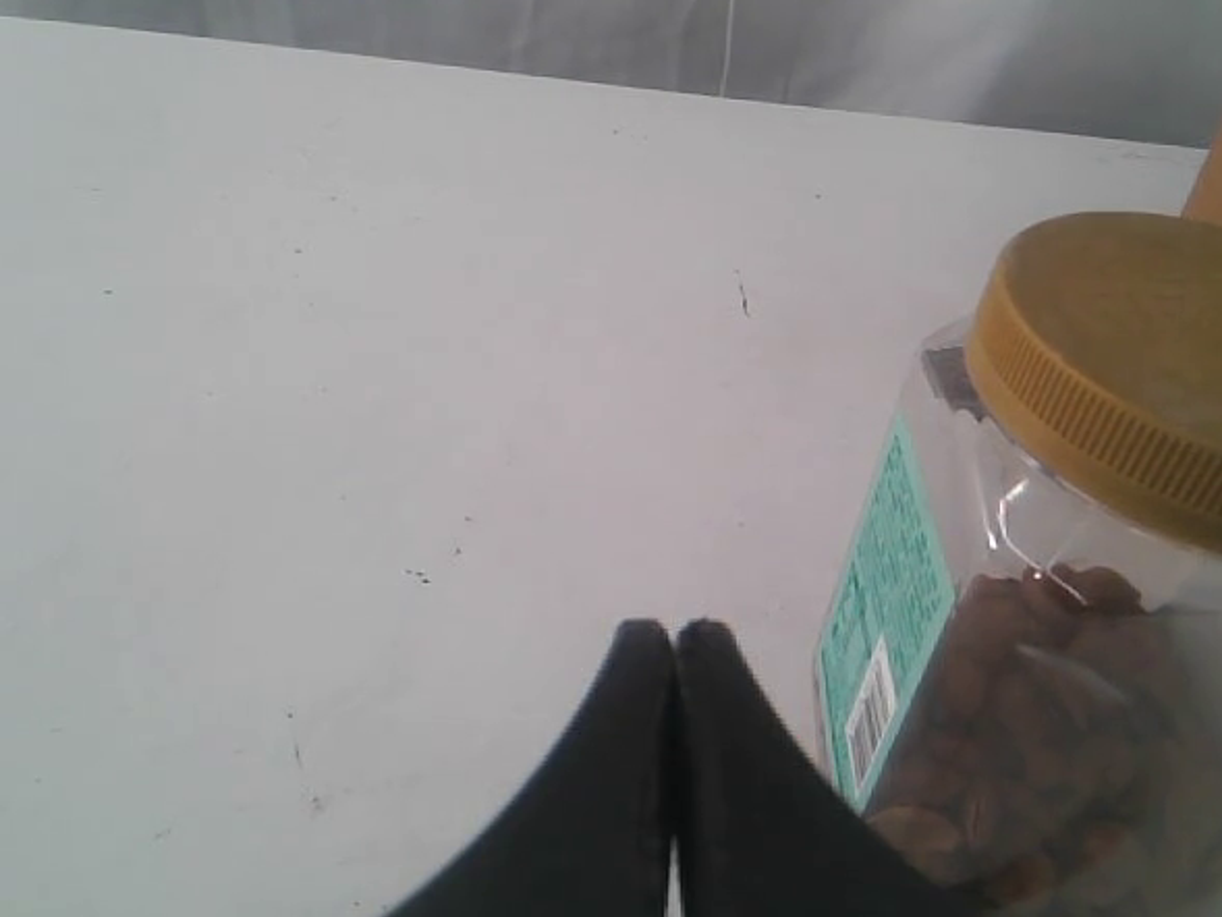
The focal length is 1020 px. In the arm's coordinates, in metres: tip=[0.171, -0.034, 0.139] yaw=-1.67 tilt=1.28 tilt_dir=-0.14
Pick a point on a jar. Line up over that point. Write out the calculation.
Jar: pixel (1079, 573)
Going straight down, the gripper lands: below the picture
Offset right in the picture ~ 0.075 m
Offset up in the picture ~ 0.052 m
Picture right, in the arm's axes = (cos(yaw), sin(yaw)) = (cos(-1.67), sin(-1.67)) = (-0.099, -0.995)
Picture up, in the arm's axes = (-sin(yaw), cos(yaw)) = (0.995, -0.099)
Move = offset right * picture right + offset up * picture up = 0.075 * (-0.099, -0.995) + 0.052 * (0.995, -0.099) = (0.044, -0.080) m
Target = tip + move = (0.171, -0.034) + (0.044, -0.080) = (0.215, -0.114) m
Distance to move = sqrt(0.044**2 + (-0.080)**2) = 0.091 m
Lined up before moving (within 0.02 m)? 0.091 >= 0.02, so no
